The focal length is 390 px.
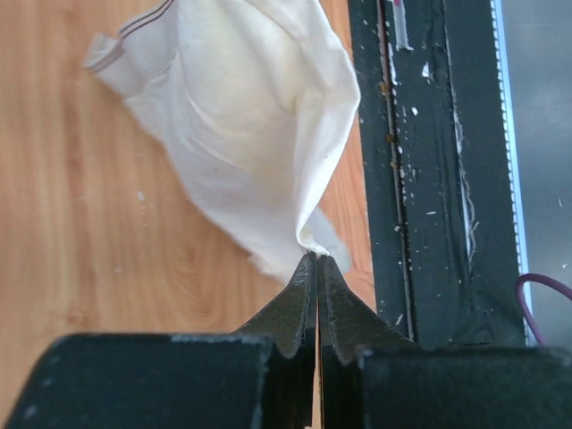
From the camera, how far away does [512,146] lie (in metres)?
0.385

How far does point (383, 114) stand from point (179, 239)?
24.2cm

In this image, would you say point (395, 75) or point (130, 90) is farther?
point (395, 75)

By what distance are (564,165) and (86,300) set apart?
0.496 metres

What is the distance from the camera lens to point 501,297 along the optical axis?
37.7cm

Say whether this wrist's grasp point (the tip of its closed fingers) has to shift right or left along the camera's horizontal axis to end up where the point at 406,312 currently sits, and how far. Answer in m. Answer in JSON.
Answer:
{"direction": "right", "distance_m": 0.109}

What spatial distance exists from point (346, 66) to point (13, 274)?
1.159 feet

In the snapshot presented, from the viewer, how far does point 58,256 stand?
362 mm

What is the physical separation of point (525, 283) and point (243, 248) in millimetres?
293

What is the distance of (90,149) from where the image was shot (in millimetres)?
367

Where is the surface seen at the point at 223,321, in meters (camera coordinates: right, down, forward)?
(-0.057, 0.100, 0.368)

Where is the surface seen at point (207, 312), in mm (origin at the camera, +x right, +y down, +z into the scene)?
(-72, 91, 367)

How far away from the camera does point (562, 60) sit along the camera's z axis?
0.392 metres

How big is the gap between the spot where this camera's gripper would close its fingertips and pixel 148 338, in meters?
0.116

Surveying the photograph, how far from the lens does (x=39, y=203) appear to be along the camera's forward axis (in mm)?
363

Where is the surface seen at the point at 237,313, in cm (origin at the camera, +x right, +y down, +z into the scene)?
(-4.5, 9.3, 36.9)

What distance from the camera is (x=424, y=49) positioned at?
38.7 cm

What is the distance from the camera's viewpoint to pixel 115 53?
35.8cm

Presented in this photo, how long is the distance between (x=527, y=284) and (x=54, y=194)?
46.9 cm

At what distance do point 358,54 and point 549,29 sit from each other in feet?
0.691

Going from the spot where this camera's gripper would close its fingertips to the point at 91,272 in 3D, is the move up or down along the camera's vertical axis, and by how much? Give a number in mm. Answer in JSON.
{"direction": "down", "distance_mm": 33}

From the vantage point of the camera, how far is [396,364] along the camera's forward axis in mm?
32

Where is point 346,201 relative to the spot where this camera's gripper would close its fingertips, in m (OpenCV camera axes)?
(0.047, -0.032, 0.229)
